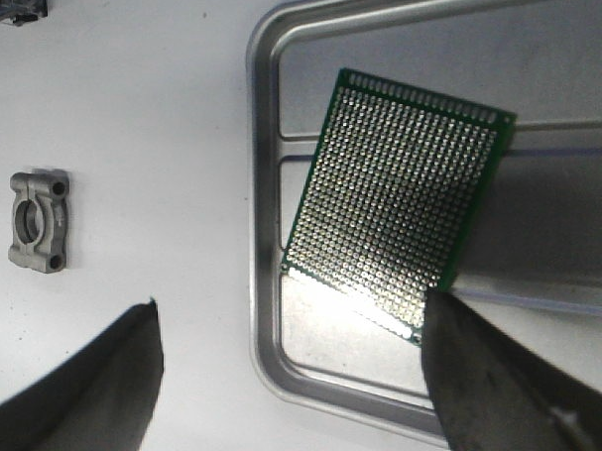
The Euclidean distance from the gripper fingertips to the tray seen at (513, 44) is 0.107 m.
